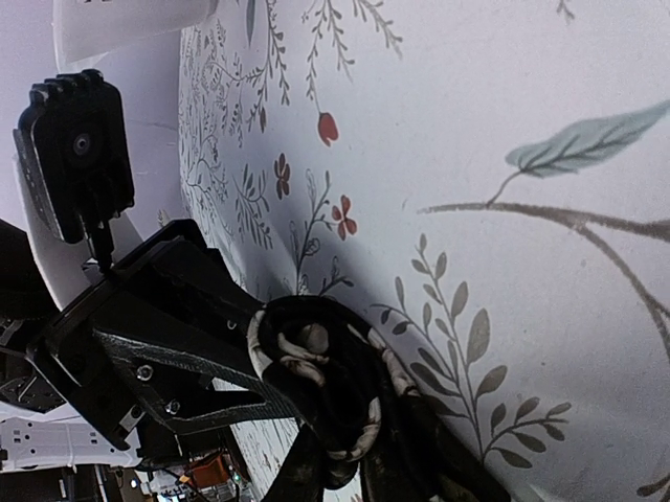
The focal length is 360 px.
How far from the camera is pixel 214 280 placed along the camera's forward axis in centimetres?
12.5

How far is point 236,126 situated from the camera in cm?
18.1

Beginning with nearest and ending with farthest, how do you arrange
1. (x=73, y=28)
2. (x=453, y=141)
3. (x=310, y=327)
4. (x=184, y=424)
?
(x=453, y=141) → (x=310, y=327) → (x=184, y=424) → (x=73, y=28)

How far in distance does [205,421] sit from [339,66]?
0.128m

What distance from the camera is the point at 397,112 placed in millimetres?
72

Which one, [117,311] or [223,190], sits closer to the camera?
[117,311]

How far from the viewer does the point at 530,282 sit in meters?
0.051

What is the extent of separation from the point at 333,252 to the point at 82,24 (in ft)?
0.671

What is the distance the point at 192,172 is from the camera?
0.358 metres

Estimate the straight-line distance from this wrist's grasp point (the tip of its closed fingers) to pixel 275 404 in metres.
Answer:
0.021

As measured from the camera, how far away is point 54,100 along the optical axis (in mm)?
75

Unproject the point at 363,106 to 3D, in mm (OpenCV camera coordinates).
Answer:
(7, -34, 82)

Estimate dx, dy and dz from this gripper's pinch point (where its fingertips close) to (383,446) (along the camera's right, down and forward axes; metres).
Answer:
(0.009, -0.008, -0.021)

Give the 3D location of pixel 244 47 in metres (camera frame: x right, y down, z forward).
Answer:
(-0.046, -0.101, 0.155)

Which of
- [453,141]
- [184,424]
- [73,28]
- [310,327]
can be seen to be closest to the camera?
[453,141]

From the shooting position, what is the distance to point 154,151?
1.622 ft

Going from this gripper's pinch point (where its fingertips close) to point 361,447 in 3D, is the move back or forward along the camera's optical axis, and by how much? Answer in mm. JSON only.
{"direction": "back", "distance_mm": 20}

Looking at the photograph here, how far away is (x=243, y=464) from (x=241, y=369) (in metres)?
0.420

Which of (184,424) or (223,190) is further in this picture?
(223,190)

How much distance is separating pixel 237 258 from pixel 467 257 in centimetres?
17.8

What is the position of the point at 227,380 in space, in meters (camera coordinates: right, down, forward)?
(-0.033, 0.040, 0.100)

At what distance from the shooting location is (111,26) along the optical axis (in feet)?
0.531

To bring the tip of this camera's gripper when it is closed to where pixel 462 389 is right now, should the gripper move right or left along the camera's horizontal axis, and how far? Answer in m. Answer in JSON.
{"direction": "right", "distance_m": 0.024}

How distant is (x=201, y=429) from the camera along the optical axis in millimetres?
121

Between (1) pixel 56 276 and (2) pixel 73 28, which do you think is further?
(2) pixel 73 28

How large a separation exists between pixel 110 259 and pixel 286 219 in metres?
0.076

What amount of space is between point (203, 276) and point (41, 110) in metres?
0.081
